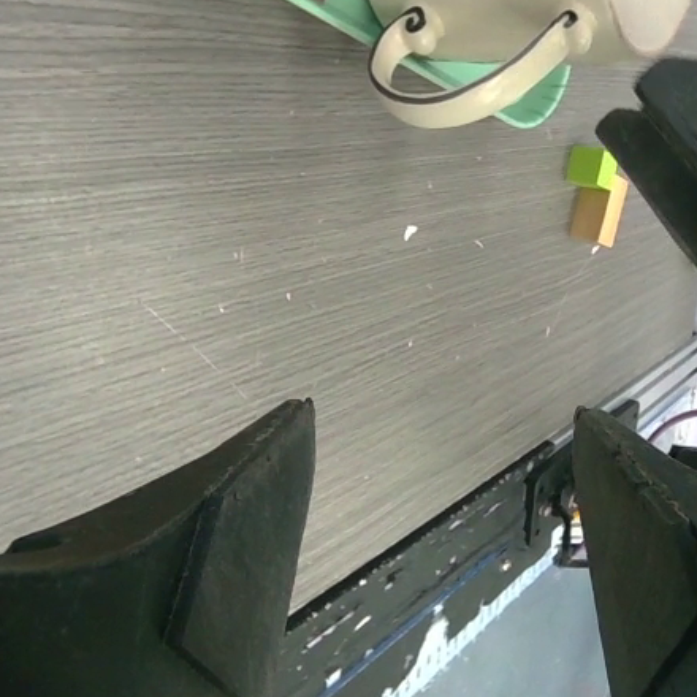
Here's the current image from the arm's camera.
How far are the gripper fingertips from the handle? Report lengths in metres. 0.133
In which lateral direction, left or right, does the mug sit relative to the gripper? right
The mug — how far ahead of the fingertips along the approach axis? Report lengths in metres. 0.168
